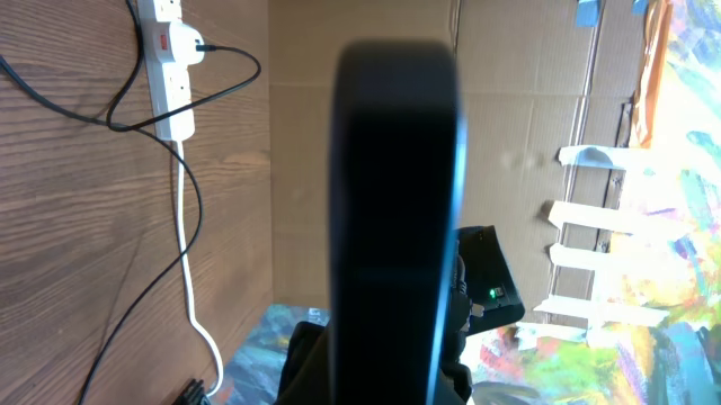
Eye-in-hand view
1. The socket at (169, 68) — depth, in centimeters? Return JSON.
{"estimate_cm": 48.1}
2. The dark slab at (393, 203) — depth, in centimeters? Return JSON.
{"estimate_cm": 4.6}
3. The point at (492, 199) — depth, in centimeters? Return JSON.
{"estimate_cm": 91.0}
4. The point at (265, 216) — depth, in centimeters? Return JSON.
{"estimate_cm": 93.5}
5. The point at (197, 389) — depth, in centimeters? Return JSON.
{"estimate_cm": 61.8}
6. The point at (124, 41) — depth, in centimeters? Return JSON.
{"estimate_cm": 43.3}
